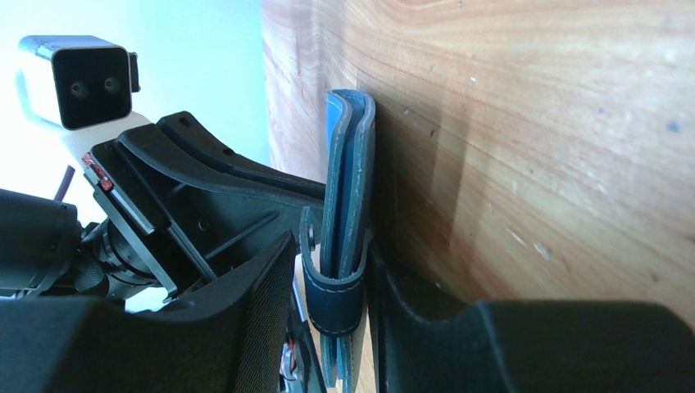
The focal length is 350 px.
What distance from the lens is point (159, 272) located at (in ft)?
0.613

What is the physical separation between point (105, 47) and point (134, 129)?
50 mm

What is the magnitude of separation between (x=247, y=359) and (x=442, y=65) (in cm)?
8.6

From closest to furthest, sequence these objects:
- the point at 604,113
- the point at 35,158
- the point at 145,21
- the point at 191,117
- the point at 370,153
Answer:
1. the point at 604,113
2. the point at 370,153
3. the point at 191,117
4. the point at 145,21
5. the point at 35,158

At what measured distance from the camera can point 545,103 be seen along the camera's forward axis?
64 millimetres

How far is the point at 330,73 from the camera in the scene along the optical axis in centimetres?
19.9

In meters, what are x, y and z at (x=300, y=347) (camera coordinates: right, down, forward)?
(-0.053, 0.188, 0.430)

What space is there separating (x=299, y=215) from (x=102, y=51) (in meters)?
0.138

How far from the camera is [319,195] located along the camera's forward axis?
17.9 centimetres

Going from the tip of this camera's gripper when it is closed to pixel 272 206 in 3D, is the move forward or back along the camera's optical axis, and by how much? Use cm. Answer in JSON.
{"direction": "forward", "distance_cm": 2.9}

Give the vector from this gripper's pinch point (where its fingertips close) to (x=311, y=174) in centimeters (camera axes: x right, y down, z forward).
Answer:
(-2.2, -3.6, 14.6)

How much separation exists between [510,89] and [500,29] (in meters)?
0.013

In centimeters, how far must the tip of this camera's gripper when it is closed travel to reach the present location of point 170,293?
10.2

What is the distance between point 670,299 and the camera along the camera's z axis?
0.048 m

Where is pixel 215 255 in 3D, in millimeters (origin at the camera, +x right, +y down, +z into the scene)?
(-69, 33, 187)

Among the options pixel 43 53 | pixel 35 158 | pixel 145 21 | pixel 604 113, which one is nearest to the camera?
pixel 604 113

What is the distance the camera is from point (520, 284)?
7.5 cm

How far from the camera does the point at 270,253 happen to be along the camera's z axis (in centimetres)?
11.4

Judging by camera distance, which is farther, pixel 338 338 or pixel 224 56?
pixel 224 56

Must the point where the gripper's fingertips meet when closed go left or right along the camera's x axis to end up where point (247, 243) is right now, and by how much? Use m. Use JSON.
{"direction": "left", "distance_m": 0.046}

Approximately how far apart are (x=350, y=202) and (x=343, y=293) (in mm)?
28

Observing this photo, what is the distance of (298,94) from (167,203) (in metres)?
0.160

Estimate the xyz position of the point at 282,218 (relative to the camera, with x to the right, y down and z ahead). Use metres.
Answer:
(-0.031, 0.012, 0.178)

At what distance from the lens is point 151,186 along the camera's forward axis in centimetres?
18.0

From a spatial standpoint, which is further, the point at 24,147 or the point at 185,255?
the point at 24,147

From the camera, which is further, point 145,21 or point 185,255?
point 145,21

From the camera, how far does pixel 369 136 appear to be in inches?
4.31
